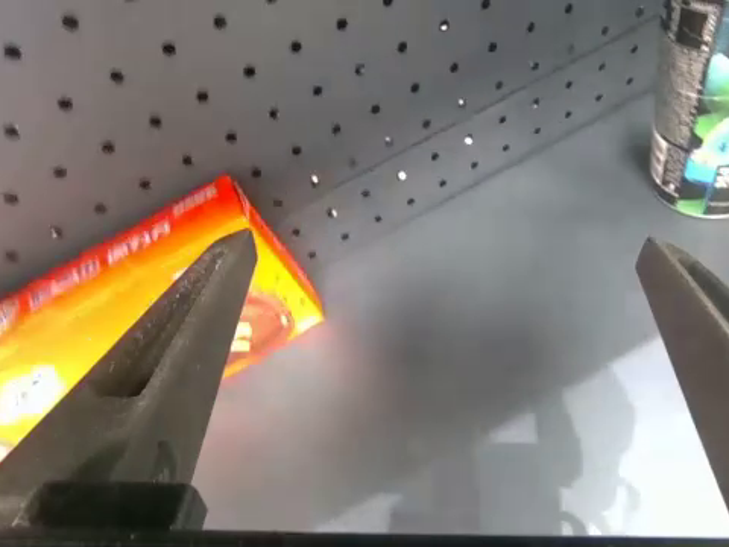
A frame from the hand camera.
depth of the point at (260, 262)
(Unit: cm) That's 25.2 cm.
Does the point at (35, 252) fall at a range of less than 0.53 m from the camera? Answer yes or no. yes
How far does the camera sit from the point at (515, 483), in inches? It's 8.8 in away.
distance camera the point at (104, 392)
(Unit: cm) The depth is 8.1 cm.
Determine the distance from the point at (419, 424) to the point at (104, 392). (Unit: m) Estimated: 0.196 m.
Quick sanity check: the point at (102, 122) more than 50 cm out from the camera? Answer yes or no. no
